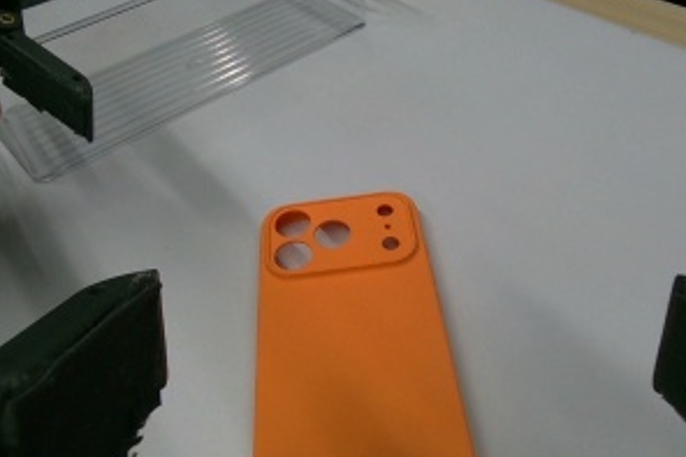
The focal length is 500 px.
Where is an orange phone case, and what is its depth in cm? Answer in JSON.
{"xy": [365, 455], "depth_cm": 16.9}
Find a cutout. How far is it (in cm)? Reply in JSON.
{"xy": [332, 230], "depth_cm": 23.4}
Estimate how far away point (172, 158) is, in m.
0.297
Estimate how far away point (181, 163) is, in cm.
29.4
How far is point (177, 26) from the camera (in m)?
0.400
